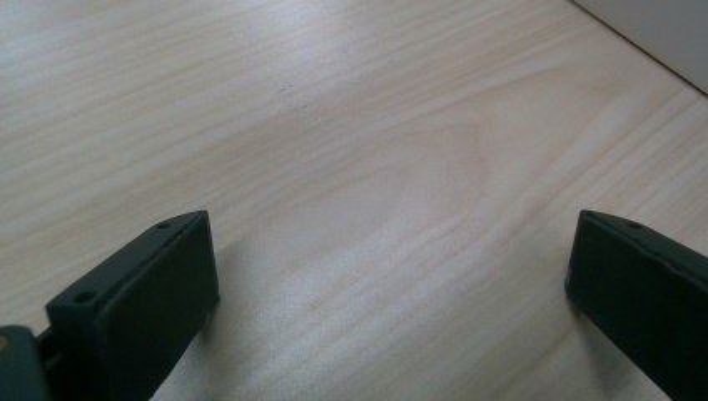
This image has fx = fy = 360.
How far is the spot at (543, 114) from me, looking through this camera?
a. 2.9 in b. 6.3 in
b.
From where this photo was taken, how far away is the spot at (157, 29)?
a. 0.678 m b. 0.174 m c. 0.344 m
b.
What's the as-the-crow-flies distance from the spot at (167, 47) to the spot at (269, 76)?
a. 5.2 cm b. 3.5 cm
a.
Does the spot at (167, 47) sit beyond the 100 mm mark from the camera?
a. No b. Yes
b.
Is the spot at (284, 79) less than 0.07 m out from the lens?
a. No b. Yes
a.
